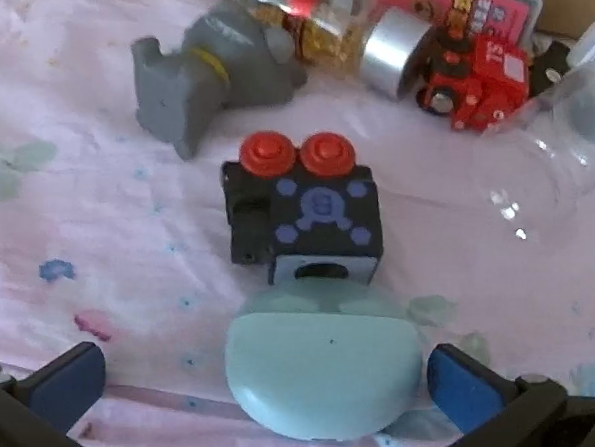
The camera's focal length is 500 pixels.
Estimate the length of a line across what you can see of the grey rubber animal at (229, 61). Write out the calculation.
Actual size ≈ 7.2 cm
Opposite edges: (136, 115), (283, 30)
Apparent size = √((283 - 136)² + (115 - 30)²) = 170 px
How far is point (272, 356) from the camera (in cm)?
13.9
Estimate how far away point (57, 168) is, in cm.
19.5
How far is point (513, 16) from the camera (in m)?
0.206
